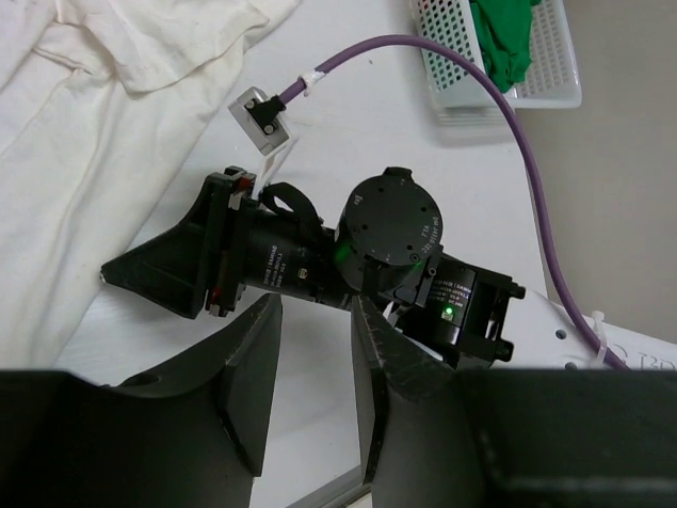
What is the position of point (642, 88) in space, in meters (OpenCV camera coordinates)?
(0.511, -0.279, 0.709)

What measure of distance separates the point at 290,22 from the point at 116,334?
0.374 meters

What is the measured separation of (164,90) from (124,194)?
104mm

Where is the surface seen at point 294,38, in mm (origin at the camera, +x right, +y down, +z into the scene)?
(-49, -241, 468)

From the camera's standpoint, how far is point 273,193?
28.4 centimetres

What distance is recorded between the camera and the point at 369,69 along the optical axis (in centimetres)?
54.3

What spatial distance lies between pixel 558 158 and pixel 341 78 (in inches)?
20.54

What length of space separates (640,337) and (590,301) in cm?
58.9

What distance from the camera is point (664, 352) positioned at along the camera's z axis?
0.275 meters

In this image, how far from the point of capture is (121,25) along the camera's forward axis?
0.348 meters

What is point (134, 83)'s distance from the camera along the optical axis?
0.349 m

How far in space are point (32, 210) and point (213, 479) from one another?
1.006ft

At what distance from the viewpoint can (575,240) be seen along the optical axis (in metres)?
0.805

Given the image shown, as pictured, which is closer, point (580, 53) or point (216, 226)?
point (216, 226)

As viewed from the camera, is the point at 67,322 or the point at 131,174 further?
the point at 131,174

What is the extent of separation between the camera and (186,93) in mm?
378

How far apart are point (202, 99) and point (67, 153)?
12.8cm

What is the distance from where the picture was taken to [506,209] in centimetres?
72.9

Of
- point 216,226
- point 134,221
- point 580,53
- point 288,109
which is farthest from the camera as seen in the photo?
point 580,53

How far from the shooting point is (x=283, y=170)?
43.8 cm

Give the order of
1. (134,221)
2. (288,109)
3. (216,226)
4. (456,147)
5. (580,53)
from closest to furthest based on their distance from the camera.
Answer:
(216,226) → (134,221) → (288,109) → (456,147) → (580,53)

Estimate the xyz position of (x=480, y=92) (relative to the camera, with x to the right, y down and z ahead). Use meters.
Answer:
(0.192, -0.219, 0.569)

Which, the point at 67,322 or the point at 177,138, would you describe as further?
the point at 177,138
